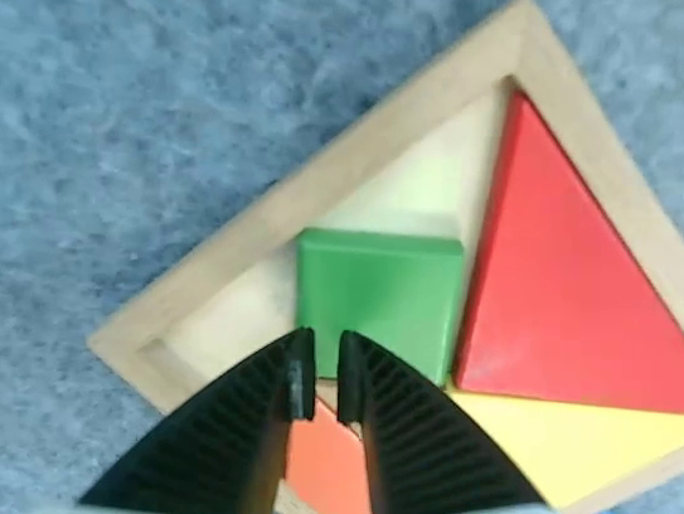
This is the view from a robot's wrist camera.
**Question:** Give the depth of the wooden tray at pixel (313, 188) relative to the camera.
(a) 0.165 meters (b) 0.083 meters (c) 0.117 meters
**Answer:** (c)

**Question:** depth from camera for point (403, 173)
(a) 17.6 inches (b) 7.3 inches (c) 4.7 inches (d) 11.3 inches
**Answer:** (c)

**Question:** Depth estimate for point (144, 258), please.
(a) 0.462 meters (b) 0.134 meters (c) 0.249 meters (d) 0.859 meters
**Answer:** (b)

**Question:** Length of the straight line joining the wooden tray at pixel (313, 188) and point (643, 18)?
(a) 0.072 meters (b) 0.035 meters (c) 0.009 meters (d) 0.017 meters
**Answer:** (a)

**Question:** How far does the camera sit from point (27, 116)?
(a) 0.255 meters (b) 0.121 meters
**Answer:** (b)

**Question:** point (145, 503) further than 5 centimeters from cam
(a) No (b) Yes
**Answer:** (b)

